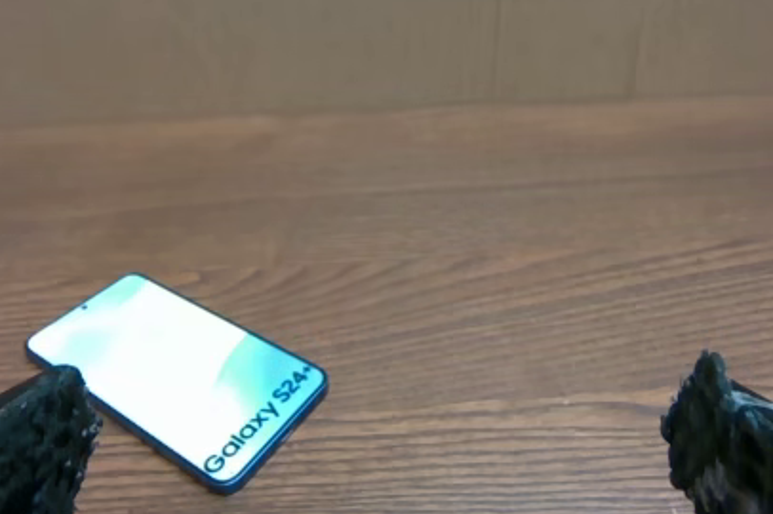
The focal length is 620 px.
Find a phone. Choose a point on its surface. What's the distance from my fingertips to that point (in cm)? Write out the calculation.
Where the fingertips would meet: at (387, 400), depth ≈ 9.5 cm
Phone: at (191, 379), depth ≈ 30.6 cm
Ahead = object depth − fingertip depth = 30.6 − 9.5 = 21.1 cm
Right of the fingertips ≈ -10.0 cm
Down from the fingertips ≈ 6.4 cm
Total distance = √(ahead² + right² + down²) = √(21.1² + (-10.0)² + 6.4²) = 24.2 cm
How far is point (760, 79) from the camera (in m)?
0.647
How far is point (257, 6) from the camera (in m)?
0.565
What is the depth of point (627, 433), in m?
0.287
